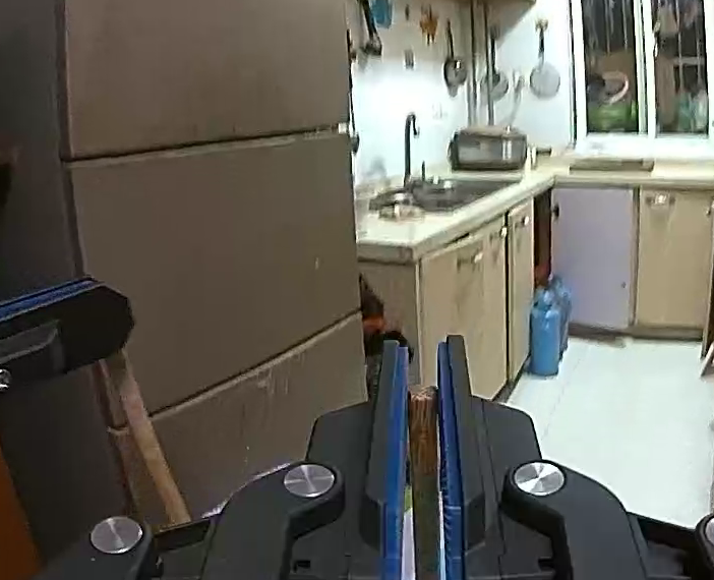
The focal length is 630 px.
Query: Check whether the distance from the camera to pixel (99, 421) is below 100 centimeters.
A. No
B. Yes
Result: B
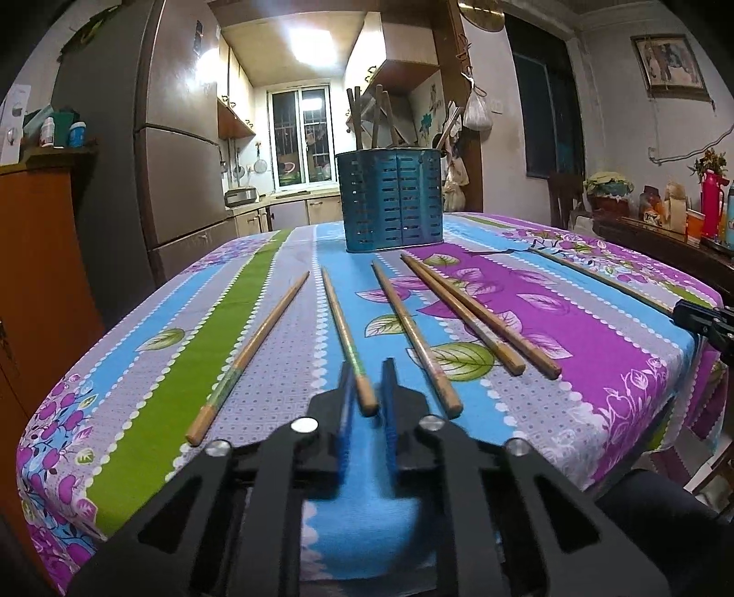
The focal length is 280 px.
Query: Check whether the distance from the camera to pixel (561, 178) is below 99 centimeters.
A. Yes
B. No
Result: B
